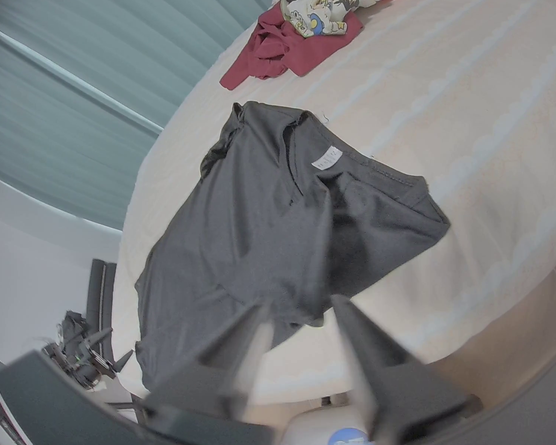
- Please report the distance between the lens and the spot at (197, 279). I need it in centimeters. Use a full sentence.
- From where the picture was taken, the spot at (197, 279) is about 28.7 cm away.
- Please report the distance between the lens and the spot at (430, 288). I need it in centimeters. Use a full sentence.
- From where the picture was taken, the spot at (430, 288) is about 10.9 cm away.
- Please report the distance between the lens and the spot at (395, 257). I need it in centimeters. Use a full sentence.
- From where the picture was taken, the spot at (395, 257) is about 12.7 cm away.
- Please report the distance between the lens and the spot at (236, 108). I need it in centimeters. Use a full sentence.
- From where the picture was taken, the spot at (236, 108) is about 33.6 cm away.
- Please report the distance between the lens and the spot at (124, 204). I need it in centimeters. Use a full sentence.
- From where the picture was taken, the spot at (124, 204) is about 193.3 cm away.
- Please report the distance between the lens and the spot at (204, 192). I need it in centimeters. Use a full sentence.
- From where the picture was taken, the spot at (204, 192) is about 34.8 cm away.
